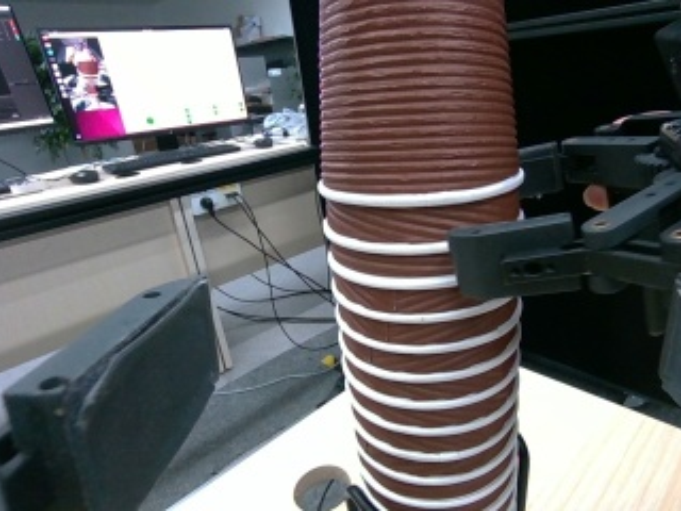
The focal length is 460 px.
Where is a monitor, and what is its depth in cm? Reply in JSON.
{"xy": [147, 79], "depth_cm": 158.0}
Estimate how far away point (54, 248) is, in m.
1.239
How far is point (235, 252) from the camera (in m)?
1.593
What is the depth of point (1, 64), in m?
1.356
